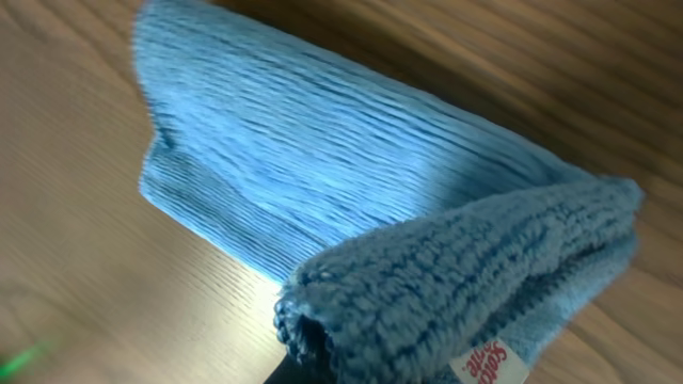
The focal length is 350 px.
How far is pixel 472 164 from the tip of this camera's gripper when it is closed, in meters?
0.078

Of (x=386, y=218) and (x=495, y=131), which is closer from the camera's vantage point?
(x=495, y=131)

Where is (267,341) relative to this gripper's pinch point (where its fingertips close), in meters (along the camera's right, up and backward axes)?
(-0.042, -0.054, -0.109)

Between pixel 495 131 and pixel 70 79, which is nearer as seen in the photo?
pixel 495 131

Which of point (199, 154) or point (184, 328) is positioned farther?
point (184, 328)

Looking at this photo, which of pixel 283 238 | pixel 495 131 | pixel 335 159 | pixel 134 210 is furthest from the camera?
pixel 134 210

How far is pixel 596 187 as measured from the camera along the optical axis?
0.376 feet

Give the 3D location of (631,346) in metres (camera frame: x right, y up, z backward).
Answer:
(0.119, -0.063, -0.139)

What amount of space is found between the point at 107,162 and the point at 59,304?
0.469 ft

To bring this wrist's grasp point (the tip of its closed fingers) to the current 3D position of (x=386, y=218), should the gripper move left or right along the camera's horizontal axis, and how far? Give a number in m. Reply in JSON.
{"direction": "right", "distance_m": 0.022}

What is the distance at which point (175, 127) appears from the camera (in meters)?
0.177

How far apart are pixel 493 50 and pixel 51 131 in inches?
9.81

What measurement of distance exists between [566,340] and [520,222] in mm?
91

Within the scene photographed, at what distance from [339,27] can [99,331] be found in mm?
274

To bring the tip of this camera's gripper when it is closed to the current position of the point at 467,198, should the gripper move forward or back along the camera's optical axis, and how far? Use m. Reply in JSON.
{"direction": "forward", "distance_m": 0.042}

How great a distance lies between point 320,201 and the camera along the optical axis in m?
0.163

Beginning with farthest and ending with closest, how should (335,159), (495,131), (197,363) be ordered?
(197,363), (335,159), (495,131)

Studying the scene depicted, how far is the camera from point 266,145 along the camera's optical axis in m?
0.161

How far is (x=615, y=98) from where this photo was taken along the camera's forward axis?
11.8 cm

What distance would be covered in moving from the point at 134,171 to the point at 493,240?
0.637ft

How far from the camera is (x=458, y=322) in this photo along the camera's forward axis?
0.235ft

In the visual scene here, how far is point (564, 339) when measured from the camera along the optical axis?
0.147 meters

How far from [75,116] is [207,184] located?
96 mm

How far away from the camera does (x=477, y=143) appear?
0.130 metres

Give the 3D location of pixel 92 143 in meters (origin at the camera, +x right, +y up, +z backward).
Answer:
(-0.146, 0.028, -0.204)

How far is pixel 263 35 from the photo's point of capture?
0.146m

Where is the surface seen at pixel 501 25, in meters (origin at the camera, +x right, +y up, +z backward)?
(0.058, 0.059, -0.123)
